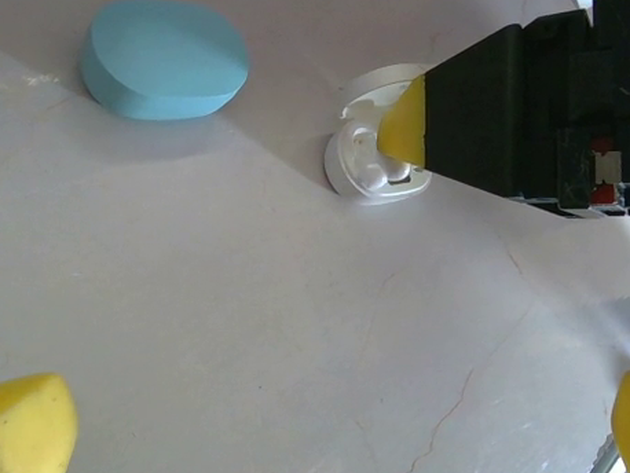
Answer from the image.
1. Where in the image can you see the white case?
367,146
